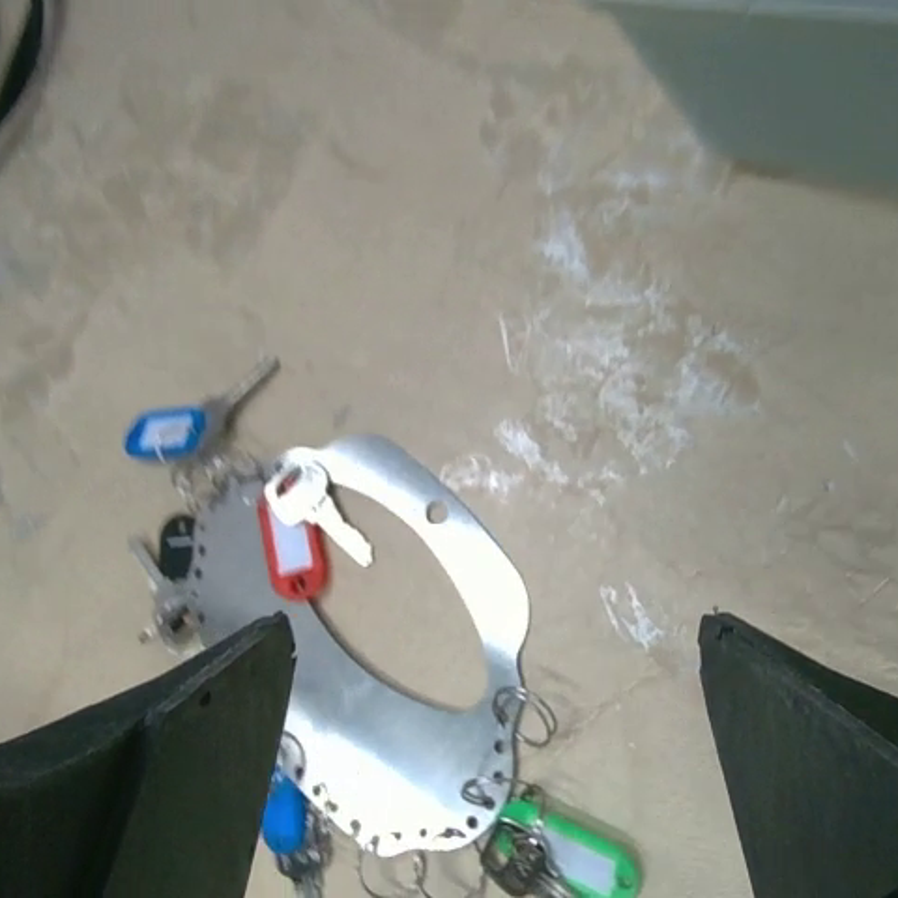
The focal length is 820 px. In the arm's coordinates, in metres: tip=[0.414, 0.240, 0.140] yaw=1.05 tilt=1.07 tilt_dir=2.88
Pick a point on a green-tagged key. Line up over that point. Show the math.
Green-tagged key: pixel (593, 861)
Going straight down, the gripper lands at: (662, 614)
Offset right in the image ≈ -0.023 m
Offset up in the image ≈ -0.076 m
Image right, in the arm's axes = (cos(yaw), sin(yaw)) = (cos(1.05), sin(1.05)) = (0.498, 0.867)
Image up, in the arm's axes = (-sin(yaw), cos(yaw)) = (-0.867, 0.498)
Move = offset right × image right + offset up × image up = -0.023 × (0.498, 0.867) + (-0.076) × (-0.867, 0.498) = (0.054, -0.058) m
Goal = tip + move = (0.414, 0.240) + (0.054, -0.058) = (0.468, 0.182) m
Length of the move = √(0.054² + (-0.058)²) = 0.079 m
Lined up already (within 0.02 m)? 0.079 ≥ 0.02, so no
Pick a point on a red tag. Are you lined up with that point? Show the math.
Red tag: pixel (296, 552)
Going straight down, the gripper lands at: (662, 614)
Offset right in the image ≈ -0.140 m
Offset up in the image ≈ 0.023 m
Image right, in the arm's axes = (cos(yaw), sin(yaw)) = (cos(1.05), sin(1.05)) = (0.498, 0.867)
Image up, in the arm's axes = (-sin(yaw), cos(yaw)) = (-0.867, 0.498)
Move = offset right × image right + offset up × image up = -0.140 × (0.498, 0.867) + 0.023 × (-0.867, 0.498) = (-0.090, -0.110) m
Goal = tip + move = (0.414, 0.240) + (-0.090, -0.110) = (0.324, 0.130) m
Length of the move = √((-0.090)² + (-0.110)²) = 0.142 m
Lined up (within 0.02 m)? 0.142 ≥ 0.02, so no
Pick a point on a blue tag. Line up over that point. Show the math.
Blue tag: pixel (169, 429)
Going straight down, the gripper lands at: (662, 614)
Offset right in the image ≈ -0.211 m
Offset up in the image ≈ 0.079 m
Image right, in the arm's axes = (cos(yaw), sin(yaw)) = (cos(1.05), sin(1.05)) = (0.498, 0.867)
Image up, in the arm's axes = (-sin(yaw), cos(yaw)) = (-0.867, 0.498)
Move = offset right × image right + offset up × image up = -0.211 × (0.498, 0.867) + 0.079 × (-0.867, 0.498) = (-0.174, -0.144) m
Goal = tip + move = (0.414, 0.240) + (-0.174, -0.144) = (0.240, 0.096) m
Length of the move = √((-0.174)² + (-0.144)²) = 0.226 m
Lined up already (within 0.02 m)? 0.226 ≥ 0.02, so no
